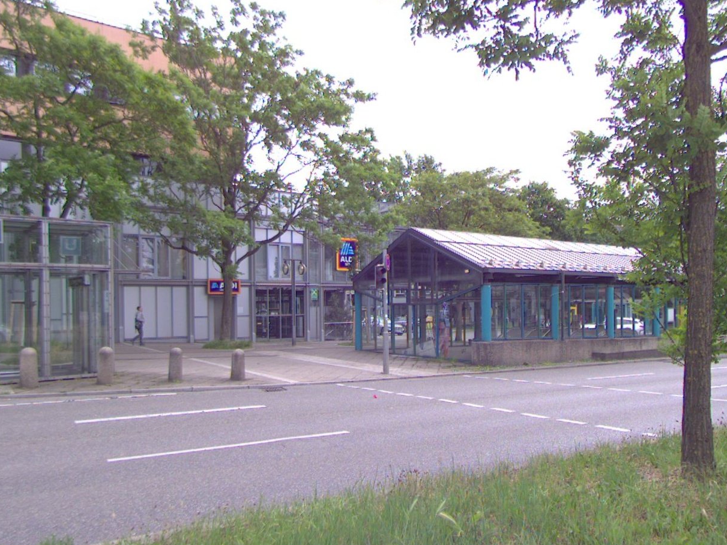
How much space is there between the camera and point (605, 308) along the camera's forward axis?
22842 mm

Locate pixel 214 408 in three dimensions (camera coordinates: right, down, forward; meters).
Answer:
(-2.43, 2.13, 9.53)

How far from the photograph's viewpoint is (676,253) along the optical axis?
4.51m

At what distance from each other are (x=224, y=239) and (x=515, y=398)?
715 inches

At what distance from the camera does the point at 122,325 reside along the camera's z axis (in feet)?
90.8

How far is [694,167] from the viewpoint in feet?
13.9

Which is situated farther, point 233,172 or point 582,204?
point 233,172

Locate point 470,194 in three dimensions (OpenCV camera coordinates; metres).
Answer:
(5.54, -3.87, 30.63)

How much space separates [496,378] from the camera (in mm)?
13999

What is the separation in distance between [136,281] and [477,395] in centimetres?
2167

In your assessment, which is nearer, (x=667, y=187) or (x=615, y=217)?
(x=667, y=187)

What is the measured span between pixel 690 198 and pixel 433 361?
14341 mm

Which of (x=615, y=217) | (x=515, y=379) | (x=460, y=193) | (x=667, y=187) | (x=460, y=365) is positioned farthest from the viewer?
(x=460, y=193)

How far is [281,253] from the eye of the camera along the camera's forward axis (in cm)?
3303

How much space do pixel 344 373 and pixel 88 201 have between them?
26.4 ft

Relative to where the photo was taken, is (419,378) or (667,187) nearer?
(667,187)

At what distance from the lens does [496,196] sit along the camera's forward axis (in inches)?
1408

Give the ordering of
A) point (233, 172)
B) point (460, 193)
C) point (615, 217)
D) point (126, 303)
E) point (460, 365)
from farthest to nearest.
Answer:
1. point (460, 193)
2. point (126, 303)
3. point (233, 172)
4. point (460, 365)
5. point (615, 217)

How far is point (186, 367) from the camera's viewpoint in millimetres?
15228

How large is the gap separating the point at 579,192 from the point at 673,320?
1216mm

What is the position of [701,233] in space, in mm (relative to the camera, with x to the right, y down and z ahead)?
(2430, -270, 4233)

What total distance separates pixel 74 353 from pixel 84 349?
454 mm

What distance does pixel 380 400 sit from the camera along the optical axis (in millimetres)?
10105
